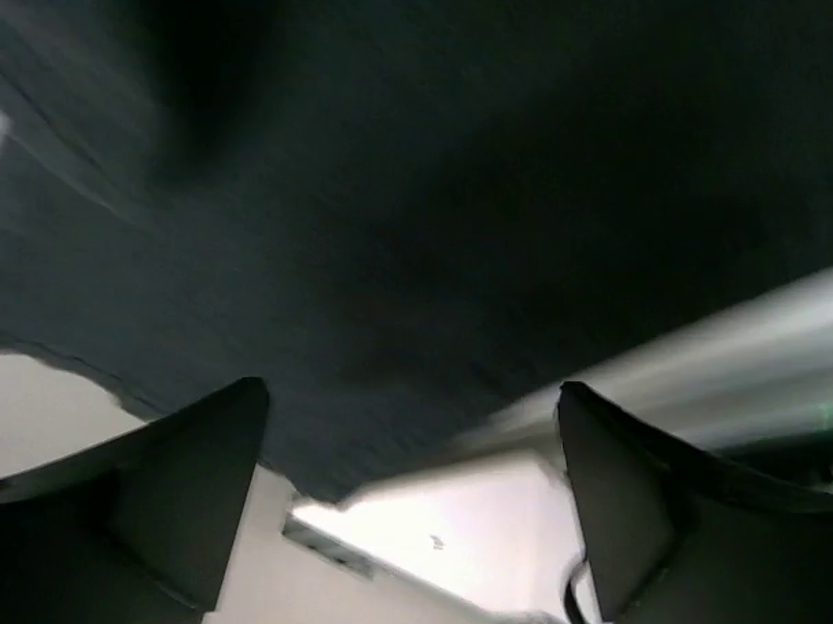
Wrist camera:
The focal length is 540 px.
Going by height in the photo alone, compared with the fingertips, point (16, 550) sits lower.
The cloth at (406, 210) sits 146 millimeters from the camera.
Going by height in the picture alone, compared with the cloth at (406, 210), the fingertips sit lower.
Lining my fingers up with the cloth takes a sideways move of 3 millimeters to the left.
